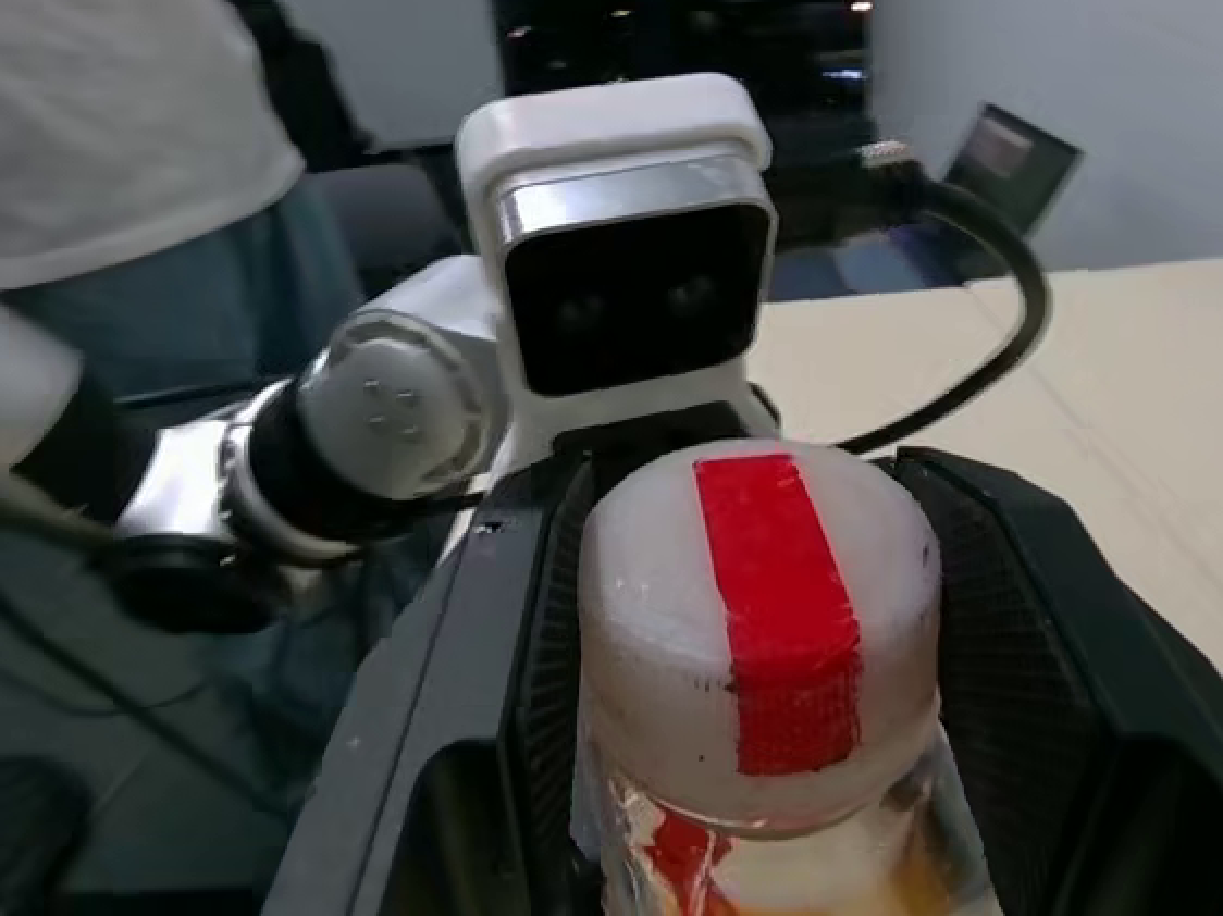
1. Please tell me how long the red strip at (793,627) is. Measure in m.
It's about 0.033 metres long.
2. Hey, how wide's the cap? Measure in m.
Probably around 0.034 metres.
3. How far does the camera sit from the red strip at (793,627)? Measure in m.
0.074 metres from the camera.
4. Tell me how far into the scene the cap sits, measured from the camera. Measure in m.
The cap sits about 0.079 metres away.
